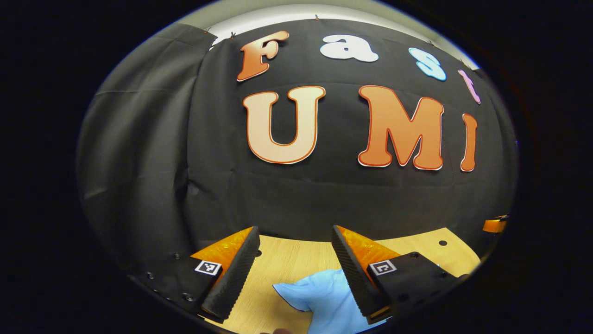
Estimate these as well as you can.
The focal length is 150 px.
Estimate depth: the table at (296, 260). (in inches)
18.3
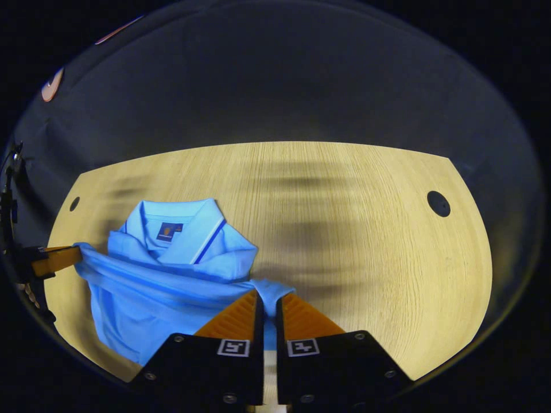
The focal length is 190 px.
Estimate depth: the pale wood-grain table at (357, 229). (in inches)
8.4
